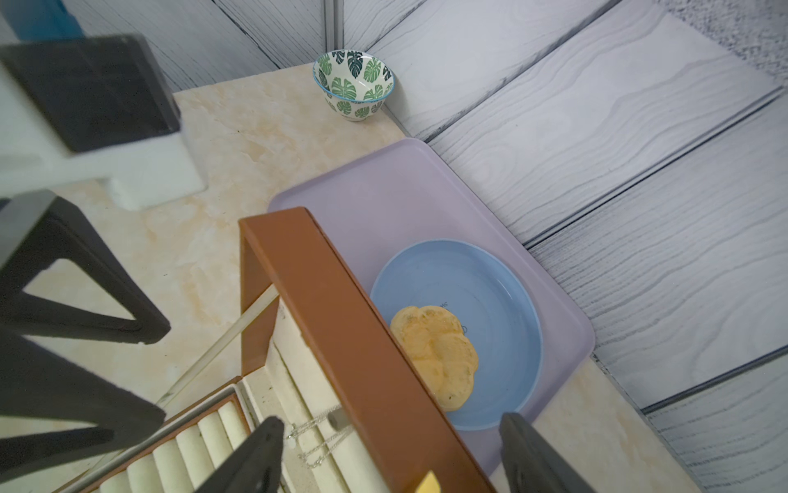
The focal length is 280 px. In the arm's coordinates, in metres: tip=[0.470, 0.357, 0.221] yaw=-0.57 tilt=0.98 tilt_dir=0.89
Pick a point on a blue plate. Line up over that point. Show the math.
Blue plate: at (444, 272)
Where the gripper would land: (391, 420)
Offset right in the image ≈ 0.096 m
Offset up in the image ≈ 0.154 m
Image right, in the arm's axes = (cos(yaw), sin(yaw)) = (cos(-0.57), sin(-0.57)) = (0.842, -0.540)
Image up, in the arm's axes = (-sin(yaw), cos(yaw)) = (0.540, 0.842)
Move = offset right × image right + offset up × image up = 0.096 × (0.842, -0.540) + 0.154 × (0.540, 0.842) = (0.164, 0.078) m
Goal = tip + move = (0.470, 0.357) + (0.164, 0.078) = (0.634, 0.435) m
Length of the move = √(0.164² + 0.078²) = 0.182 m
Lined up to begin with (within 0.02 m)? 0.182 ≥ 0.02, so no
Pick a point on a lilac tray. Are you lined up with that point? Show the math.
Lilac tray: at (395, 199)
Where the gripper would land: (391, 420)
Offset right in the image ≈ 0.036 m
Offset up in the image ≈ 0.265 m
Image right, in the arm's axes = (cos(yaw), sin(yaw)) = (cos(-0.57), sin(-0.57)) = (0.842, -0.540)
Image up, in the arm's axes = (-sin(yaw), cos(yaw)) = (0.540, 0.842)
Move = offset right × image right + offset up × image up = 0.036 × (0.842, -0.540) + 0.265 × (0.540, 0.842) = (0.173, 0.204) m
Goal = tip + move = (0.470, 0.357) + (0.173, 0.204) = (0.643, 0.561) m
Length of the move = √(0.173² + 0.204²) = 0.267 m
Lined up (within 0.02 m)? 0.267 ≥ 0.02, so no
